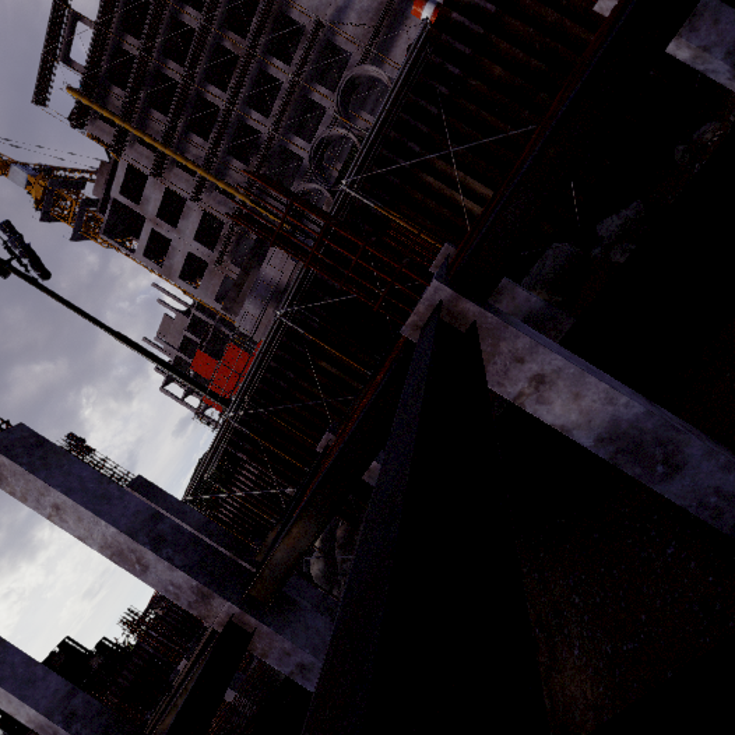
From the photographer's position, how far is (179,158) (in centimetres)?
3484

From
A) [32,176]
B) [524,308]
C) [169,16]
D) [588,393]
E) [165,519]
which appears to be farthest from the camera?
[32,176]

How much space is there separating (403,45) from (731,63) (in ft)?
101

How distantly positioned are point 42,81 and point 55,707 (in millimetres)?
46733

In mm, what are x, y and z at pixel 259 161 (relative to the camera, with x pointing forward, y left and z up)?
(34939, 8657, 16373)

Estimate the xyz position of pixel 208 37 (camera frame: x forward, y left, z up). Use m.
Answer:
(33.80, 12.36, 25.66)

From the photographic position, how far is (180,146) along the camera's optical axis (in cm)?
3672

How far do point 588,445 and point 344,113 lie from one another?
40.7 ft

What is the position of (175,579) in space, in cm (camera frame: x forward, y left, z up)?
(601, 262, -288)

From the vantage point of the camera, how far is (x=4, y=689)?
25.4ft

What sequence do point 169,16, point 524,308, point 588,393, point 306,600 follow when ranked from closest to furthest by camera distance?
point 588,393
point 524,308
point 306,600
point 169,16

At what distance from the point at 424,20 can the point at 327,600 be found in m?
14.9

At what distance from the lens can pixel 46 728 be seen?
310 inches

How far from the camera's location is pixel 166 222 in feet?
130

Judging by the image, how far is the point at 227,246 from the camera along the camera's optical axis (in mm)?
38385

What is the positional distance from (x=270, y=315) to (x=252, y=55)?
26.5 metres

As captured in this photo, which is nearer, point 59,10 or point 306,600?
point 306,600

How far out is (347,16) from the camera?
104ft

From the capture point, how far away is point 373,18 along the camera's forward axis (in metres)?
31.6

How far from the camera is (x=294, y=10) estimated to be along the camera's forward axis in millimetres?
32285

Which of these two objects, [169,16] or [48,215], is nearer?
[169,16]

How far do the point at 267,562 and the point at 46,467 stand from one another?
11.2 ft

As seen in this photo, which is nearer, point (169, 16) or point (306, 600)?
point (306, 600)
